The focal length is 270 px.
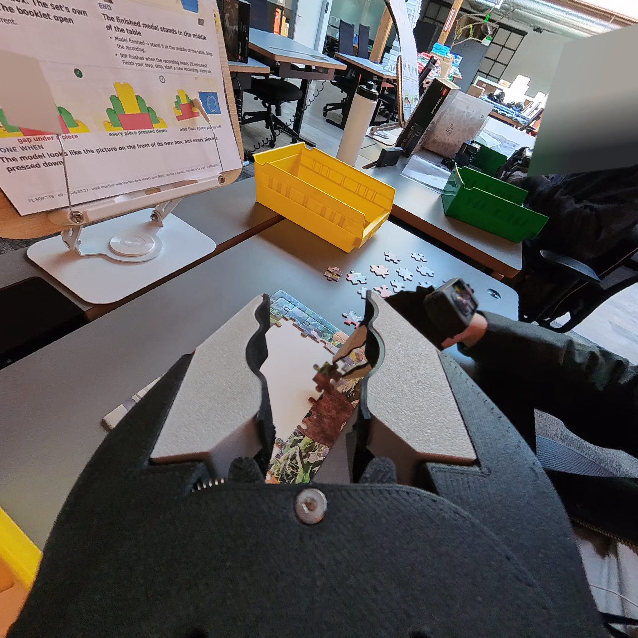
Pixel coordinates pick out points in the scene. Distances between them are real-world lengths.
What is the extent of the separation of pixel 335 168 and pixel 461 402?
0.75 meters

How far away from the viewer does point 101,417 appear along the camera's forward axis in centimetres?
28.3

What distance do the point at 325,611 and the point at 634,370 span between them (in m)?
0.55

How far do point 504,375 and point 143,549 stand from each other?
515mm

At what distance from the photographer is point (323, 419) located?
0.35 m

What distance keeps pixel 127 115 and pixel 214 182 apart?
112mm

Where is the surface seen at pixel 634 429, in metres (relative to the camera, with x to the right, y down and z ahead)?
(0.415, 0.145, 0.352)

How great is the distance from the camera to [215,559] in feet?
0.14

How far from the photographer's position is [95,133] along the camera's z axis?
271mm

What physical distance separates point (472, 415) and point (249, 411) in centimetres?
5.9

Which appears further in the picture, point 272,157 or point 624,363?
point 272,157

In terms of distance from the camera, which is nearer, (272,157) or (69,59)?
(69,59)

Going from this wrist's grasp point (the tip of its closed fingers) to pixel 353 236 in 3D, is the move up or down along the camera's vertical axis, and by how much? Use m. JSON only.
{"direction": "up", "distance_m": 0.163}

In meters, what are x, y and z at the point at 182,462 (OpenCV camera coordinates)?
(-0.032, 0.033, 0.062)

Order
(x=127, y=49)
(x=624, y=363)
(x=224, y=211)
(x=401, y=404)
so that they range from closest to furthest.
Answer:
1. (x=401, y=404)
2. (x=127, y=49)
3. (x=624, y=363)
4. (x=224, y=211)

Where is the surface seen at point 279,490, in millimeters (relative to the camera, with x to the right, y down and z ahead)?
(-8, 34, 52)

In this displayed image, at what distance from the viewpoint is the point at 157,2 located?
0.28 meters

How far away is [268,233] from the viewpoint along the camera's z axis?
579 mm

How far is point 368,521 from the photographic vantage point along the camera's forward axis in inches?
1.89

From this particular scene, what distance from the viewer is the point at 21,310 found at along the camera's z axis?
0.33 meters

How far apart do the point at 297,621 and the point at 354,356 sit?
36.9cm

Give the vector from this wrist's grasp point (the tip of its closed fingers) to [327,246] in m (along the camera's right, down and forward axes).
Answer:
(0.020, -0.150, 0.454)

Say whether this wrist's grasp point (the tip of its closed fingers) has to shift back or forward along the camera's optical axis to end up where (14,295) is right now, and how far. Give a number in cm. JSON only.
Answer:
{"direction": "forward", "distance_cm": 18.8}

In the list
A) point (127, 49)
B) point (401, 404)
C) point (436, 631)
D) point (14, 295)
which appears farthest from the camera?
point (14, 295)

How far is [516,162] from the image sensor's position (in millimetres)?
1074

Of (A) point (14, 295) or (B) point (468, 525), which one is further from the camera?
(A) point (14, 295)

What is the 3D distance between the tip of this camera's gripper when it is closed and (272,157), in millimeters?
609
